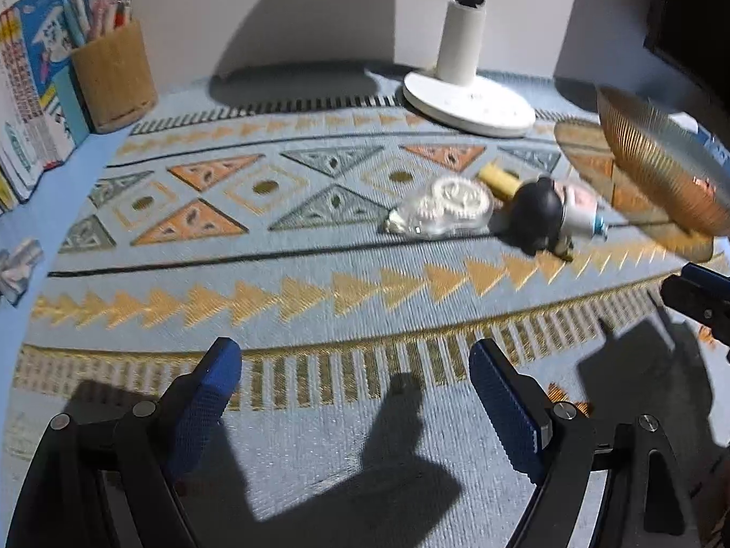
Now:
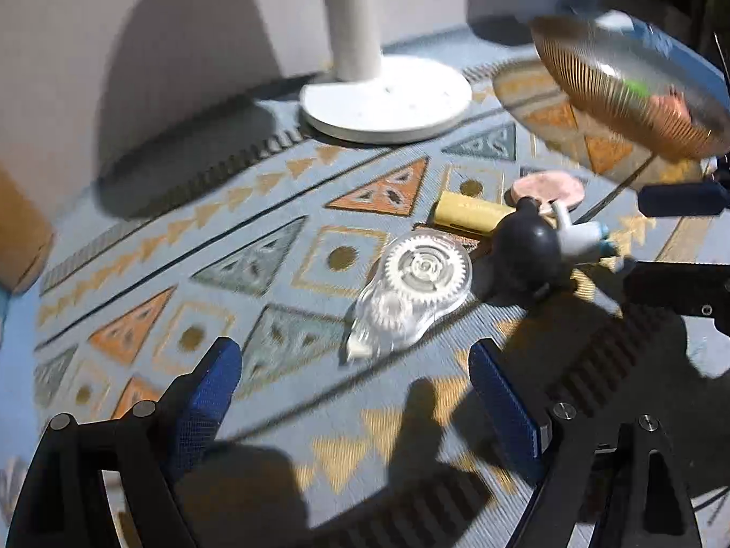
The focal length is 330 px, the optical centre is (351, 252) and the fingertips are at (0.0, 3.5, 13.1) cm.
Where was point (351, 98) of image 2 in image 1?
[442, 90]
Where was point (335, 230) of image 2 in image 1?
[401, 161]
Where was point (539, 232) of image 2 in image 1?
[550, 199]
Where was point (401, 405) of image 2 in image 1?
[413, 273]
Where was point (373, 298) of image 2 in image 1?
[416, 197]
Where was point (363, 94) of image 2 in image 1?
[453, 91]
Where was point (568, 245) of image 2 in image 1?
[570, 216]
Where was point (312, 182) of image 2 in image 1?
[394, 131]
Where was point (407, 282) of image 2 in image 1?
[445, 197]
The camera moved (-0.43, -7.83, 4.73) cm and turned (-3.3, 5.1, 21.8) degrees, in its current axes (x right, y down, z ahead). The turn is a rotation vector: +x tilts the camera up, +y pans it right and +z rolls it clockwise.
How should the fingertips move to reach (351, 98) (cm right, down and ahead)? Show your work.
Same point in image 1: (442, 90)
Lens distortion: too large to triangulate
Depth by eye ≈ 26.5 cm
Right of the camera ≈ -0.1 cm
Down from the camera ≈ -13.4 cm
Offset = (right, down, depth) - fingertips = (-0.1, -13.4, 26.5) - (0.0, 3.5, 13.1) = (-0.1, -16.9, 13.4) cm
Would the fingertips close on that exact spot? no
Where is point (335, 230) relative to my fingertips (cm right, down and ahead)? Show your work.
Same point in image 1: (401, 161)
Lens distortion: small
Without the rotation = (401, 161) rotated by (3.3, -5.1, -21.8) degrees = (331, 134)
Parallax in y = 134 - 230 = -96 px
Pixels from centre = 134 - 252 = -118 px
Depth = (focal length · move down - pixels from centre · move ahead) / parallax = (330 · (-7.83) - (-118) · 4.73) / (-96) = (-2583.9 - (-558.14)) / (-96) = -2025.76 / (-96) = 21.1 cm
Right of the camera = (x - centre x) · depth / focal length = (335 - 351) · 21.1 / 330 = -1.0 cm
Down from the camera = (y - centre y) · depth / focal length = (230 - 252) · 21.1 / 330 = -1.4 cm
Offset = (right, down, depth) - fingertips = (-1.0, -1.4, 21.1) - (0.0, 3.5, 13.1) = (-1.0, -4.9, 8.0) cm
Would the fingertips close on that exact spot? no
